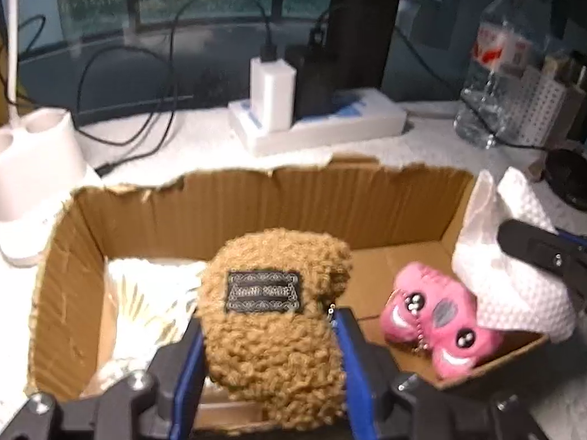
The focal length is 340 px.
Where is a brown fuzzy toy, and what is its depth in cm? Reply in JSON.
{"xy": [268, 291], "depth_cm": 10.7}
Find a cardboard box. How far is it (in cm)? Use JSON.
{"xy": [395, 217], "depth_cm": 22.5}
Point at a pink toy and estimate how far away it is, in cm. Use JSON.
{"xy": [429, 311], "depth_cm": 17.2}
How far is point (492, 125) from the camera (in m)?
0.35
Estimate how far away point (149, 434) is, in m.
0.06
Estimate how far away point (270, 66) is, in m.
0.28
